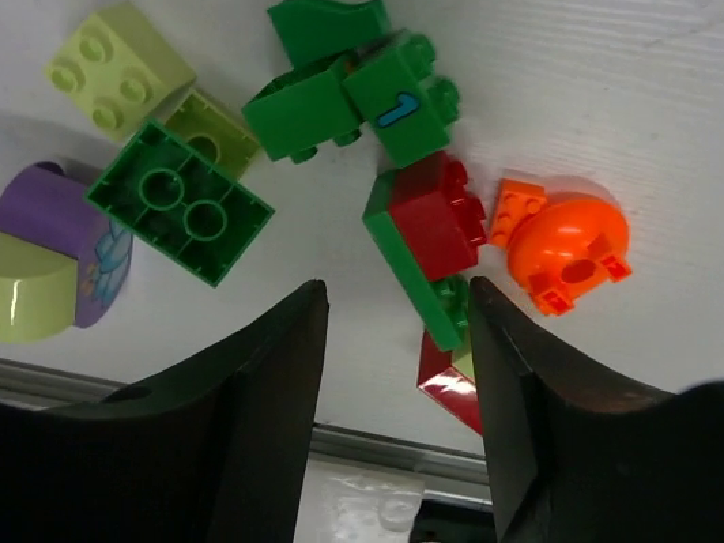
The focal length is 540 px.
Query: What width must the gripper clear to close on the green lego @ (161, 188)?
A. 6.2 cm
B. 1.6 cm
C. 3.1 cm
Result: C
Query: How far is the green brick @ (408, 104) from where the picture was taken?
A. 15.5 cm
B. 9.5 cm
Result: A
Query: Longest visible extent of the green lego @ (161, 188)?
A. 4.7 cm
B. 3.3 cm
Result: A
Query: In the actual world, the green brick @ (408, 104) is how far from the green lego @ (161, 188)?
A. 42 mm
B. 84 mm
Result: B
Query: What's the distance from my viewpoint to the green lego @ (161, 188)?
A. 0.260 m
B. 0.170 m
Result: B
